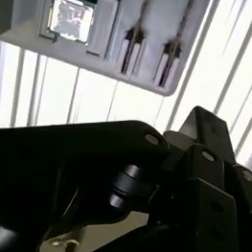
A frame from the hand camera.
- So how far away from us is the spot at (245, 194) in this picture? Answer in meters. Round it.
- about 0.11 meters
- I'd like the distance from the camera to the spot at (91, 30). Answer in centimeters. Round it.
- about 34 centimeters
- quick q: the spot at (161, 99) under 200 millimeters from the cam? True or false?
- false
